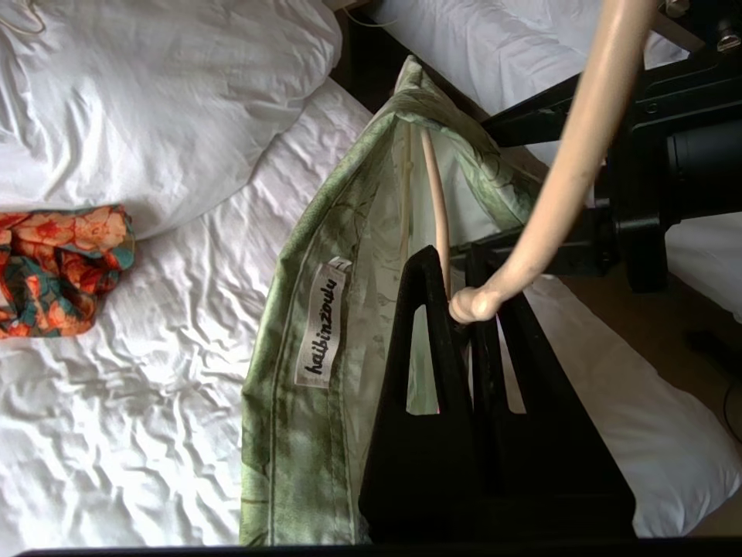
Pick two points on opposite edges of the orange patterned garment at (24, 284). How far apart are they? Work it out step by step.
Actual span: about 22.4 cm
Edges: (22, 212), (27, 336)
Span in pixels = sqrt((27 - 22)^2 + (336 - 212)^2) = 124 px
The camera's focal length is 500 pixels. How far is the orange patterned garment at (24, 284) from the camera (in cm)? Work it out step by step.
Distance from the camera = focal length * actual span / span in pixels = 500 * 22.4 / 124 = 90.3 cm
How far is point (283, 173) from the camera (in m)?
1.109
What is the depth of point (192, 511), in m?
0.754
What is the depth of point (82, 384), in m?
0.856
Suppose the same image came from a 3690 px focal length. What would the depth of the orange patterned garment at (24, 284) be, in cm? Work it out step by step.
Distance from the camera = focal length * actual span / span in pixels = 3690 * 22.4 / 124 = 666.6 cm
